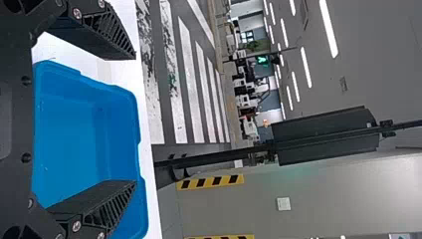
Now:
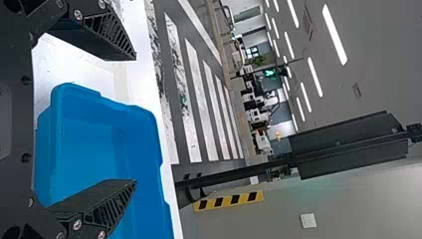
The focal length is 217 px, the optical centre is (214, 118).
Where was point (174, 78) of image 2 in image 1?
[164, 57]
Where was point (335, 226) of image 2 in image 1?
[308, 210]
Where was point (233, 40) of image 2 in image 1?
[228, 22]
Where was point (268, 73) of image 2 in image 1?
[260, 59]
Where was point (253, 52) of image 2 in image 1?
[248, 36]
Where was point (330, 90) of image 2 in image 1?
[320, 81]
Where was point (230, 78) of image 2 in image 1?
[222, 61]
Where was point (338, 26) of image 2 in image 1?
[333, 18]
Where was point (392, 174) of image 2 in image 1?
[364, 166]
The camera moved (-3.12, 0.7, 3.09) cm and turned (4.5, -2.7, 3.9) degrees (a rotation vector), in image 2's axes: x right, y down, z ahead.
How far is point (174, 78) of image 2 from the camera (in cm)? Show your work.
In image 1: (164, 57)
Lens distortion: small
Corrected for the turn = (164, 57) rotated by (-4.5, 2.7, -3.9) degrees = (172, 79)
Shift in x = 172 - 174 = -2 px, too small to triangulate
Estimated depth ~ 293.3 cm
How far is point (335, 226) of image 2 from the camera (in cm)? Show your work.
In image 1: (308, 210)
Lens distortion: small
Corrected for the turn = (308, 210) rotated by (-4.5, 2.7, -3.9) degrees = (331, 226)
Shift in x = 331 - 335 = -4 px, too small to triangulate
Estimated depth ~ 202.2 cm
